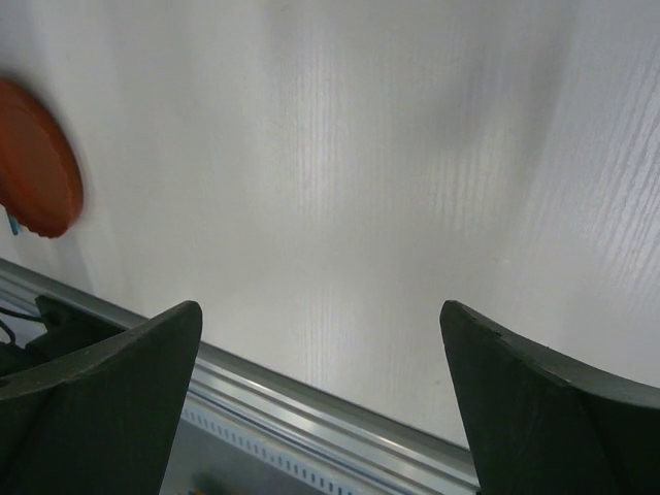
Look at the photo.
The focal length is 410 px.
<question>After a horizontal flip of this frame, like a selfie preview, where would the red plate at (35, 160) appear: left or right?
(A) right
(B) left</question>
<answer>A</answer>
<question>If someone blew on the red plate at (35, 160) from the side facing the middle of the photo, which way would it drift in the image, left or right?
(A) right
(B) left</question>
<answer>B</answer>
